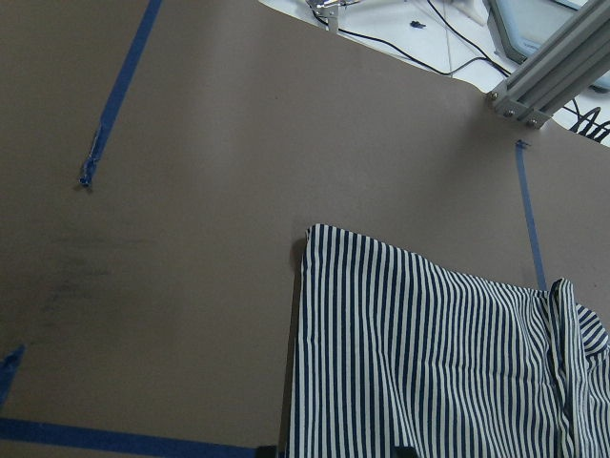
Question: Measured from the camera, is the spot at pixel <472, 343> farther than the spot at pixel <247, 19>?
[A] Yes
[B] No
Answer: [B] No

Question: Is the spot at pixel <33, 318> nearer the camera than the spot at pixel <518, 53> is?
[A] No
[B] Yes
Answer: [B] Yes

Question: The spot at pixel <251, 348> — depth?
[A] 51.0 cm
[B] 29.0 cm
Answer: [B] 29.0 cm

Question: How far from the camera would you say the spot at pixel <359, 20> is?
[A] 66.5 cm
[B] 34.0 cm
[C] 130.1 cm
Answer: [A] 66.5 cm

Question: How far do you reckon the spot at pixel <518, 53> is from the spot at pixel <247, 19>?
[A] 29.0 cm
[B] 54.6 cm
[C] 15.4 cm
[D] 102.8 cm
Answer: [B] 54.6 cm

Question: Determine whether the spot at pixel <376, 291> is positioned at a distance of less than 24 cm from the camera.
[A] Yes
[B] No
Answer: [B] No

